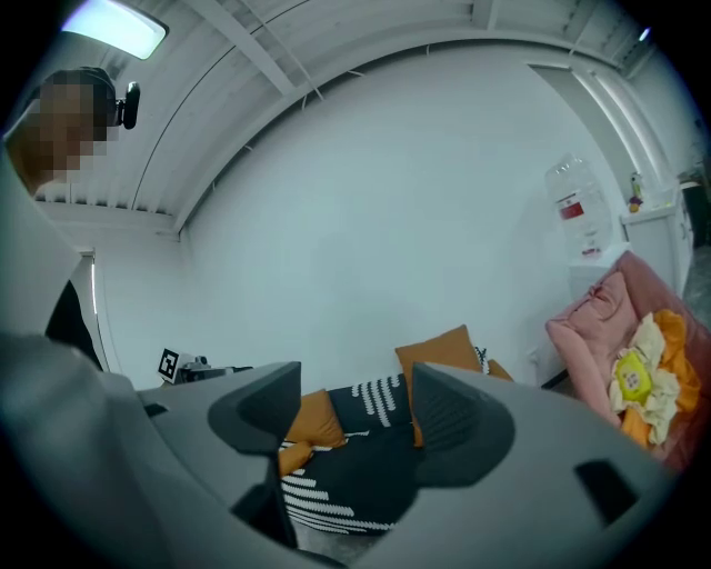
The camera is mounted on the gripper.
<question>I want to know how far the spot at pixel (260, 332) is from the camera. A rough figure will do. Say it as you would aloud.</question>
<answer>one hundred eighteen centimetres</answer>
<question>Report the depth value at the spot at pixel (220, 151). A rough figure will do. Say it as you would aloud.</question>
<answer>ninety-three centimetres</answer>
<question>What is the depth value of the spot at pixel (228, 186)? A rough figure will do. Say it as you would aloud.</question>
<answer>one hundred twenty-two centimetres</answer>
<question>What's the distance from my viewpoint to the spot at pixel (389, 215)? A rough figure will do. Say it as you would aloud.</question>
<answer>eighty-six centimetres</answer>
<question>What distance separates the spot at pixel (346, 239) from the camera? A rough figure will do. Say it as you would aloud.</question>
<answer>ninety-four centimetres</answer>
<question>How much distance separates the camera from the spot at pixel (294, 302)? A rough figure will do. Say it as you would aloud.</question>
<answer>one hundred seven centimetres</answer>
